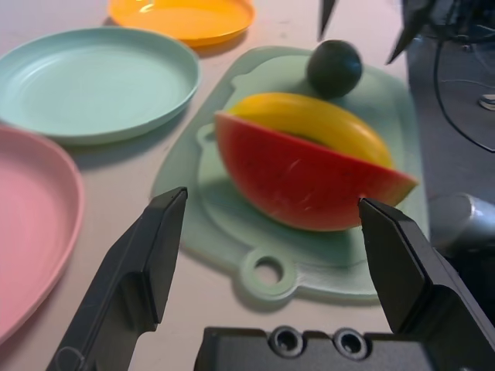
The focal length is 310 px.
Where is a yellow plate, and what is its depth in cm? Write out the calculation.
Position in the image: (198, 22)
Endpoints: (118, 23), (250, 23)
Span in pixels = 250 - 118 = 132 px
Physical span ≈ 17.1 cm
Distance from the camera = focal length * physical span / span in pixels = 310 * 17.1 / 132 = 40.2 cm
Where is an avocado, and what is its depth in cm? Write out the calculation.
Position in the image: (334, 69)
Endpoints: (315, 49), (353, 87)
Span in pixels = sqrt((353 - 315)^2 + (87 - 49)^2) = 54 px
Physical span ≈ 5.7 cm
Distance from the camera = focal length * physical span / span in pixels = 310 * 5.7 / 54 = 32.7 cm
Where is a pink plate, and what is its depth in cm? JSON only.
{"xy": [42, 193], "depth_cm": 20.1}
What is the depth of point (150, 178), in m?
0.226
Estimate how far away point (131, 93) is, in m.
0.291
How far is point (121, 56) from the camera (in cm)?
33.1
